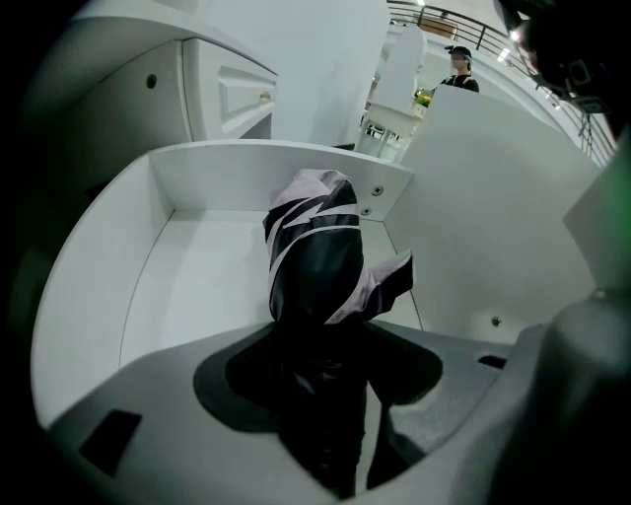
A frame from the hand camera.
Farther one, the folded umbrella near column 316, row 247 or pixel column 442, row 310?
Pixel column 442, row 310

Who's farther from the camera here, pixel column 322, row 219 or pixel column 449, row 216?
Pixel column 449, row 216

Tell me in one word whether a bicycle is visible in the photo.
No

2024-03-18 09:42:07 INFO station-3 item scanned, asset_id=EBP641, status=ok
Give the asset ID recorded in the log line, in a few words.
EBP641

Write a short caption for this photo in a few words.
Black and pale fabric bundle above white drawer

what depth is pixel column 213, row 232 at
0.153 m

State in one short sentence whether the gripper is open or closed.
The gripper appears to be closed on the black and pale bundle.

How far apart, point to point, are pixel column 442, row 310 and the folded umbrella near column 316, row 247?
0.159 m

